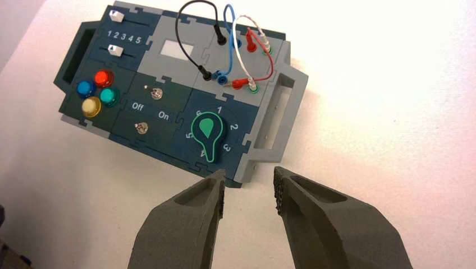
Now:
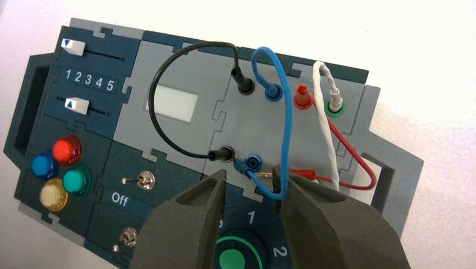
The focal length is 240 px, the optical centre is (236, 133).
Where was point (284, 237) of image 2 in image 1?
[237, 118]
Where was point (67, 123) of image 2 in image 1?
[105, 62]
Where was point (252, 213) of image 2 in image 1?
[220, 107]
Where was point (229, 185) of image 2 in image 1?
[208, 94]
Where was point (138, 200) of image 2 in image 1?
[150, 106]
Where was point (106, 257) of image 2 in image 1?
[124, 143]
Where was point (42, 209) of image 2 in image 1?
[80, 117]
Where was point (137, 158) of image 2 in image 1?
[152, 82]
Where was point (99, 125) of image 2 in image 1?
[128, 63]
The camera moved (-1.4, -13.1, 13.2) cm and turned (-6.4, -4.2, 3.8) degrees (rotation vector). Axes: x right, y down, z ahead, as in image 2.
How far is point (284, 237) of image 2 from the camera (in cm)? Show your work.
Same point in image 1: (237, 118)
Lens distortion: small
Without the rotation = (237, 118) rotated by (6.4, 4.2, -3.8) degrees = (253, 90)
Disparity in y = 90 - 237 = -147 px
Pixels from centre = 90 - 133 = -43 px
Depth = (focal length * move down - pixels from centre * move ahead) / disparity = (240 * (-13.1) - (-43) * 13.2) / (-147) = (-3144 - (-567.6)) / (-147) = -2576.4 / (-147) = 17.5 cm
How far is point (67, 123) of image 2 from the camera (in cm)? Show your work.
Same point in image 1: (105, 62)
Lens distortion: small
Without the rotation = (105, 62) rotated by (6.4, 4.2, -3.8) degrees = (117, 43)
Disparity in y = 43 - 123 = -80 px
Pixels from centre = 43 - 133 = -90 px
Depth = (focal length * move down - pixels from centre * move ahead) / disparity = (240 * (-13.1) - (-90) * 13.2) / (-80) = (-3144 - (-1188)) / (-80) = -1956 / (-80) = 24.4 cm
